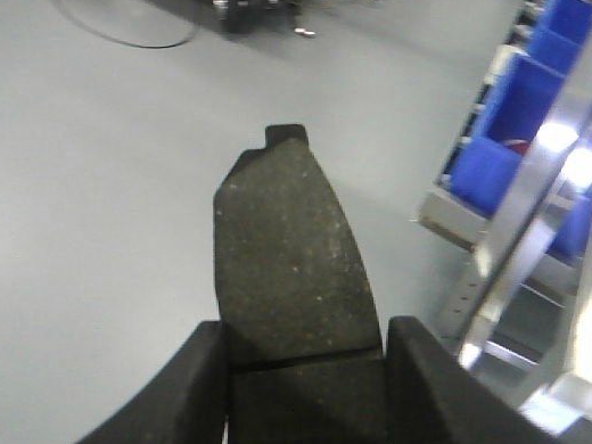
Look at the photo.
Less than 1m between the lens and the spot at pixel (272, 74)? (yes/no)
no
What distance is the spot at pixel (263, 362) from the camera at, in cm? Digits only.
11.6
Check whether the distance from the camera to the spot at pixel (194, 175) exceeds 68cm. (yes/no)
yes
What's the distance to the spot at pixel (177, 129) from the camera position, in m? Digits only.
1.677
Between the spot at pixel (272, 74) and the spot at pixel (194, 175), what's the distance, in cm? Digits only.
56.0
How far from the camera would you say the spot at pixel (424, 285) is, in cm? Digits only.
140.8
